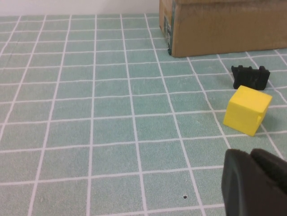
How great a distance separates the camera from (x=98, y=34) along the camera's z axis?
1.641 feet

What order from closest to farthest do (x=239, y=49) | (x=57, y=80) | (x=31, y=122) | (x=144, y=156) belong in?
1. (x=144, y=156)
2. (x=31, y=122)
3. (x=57, y=80)
4. (x=239, y=49)

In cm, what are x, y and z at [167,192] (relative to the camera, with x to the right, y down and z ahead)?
(2.4, 7.4, 26.0)

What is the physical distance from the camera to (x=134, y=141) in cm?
30.7

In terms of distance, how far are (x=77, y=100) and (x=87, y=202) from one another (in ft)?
0.499

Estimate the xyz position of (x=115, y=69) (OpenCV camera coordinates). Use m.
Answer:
(-0.040, -0.068, 0.417)

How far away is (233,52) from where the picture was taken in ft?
1.486

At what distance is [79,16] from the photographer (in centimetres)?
56.0

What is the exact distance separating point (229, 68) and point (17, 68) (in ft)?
1.060

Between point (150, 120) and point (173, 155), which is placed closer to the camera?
point (173, 155)

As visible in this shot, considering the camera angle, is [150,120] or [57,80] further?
[57,80]

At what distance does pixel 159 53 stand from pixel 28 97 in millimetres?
216

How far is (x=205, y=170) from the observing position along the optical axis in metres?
0.280

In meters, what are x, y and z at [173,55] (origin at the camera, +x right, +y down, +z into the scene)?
(0.051, -0.095, 0.441)

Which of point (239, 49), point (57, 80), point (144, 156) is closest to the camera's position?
point (144, 156)

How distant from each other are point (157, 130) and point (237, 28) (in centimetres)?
22.0

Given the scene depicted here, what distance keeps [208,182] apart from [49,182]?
155mm

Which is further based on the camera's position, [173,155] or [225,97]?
[225,97]

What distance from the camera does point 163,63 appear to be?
1.416ft

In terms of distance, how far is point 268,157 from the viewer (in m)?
0.095

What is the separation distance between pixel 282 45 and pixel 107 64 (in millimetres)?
294

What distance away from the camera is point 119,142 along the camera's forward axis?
306 millimetres

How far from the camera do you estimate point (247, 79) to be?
371mm
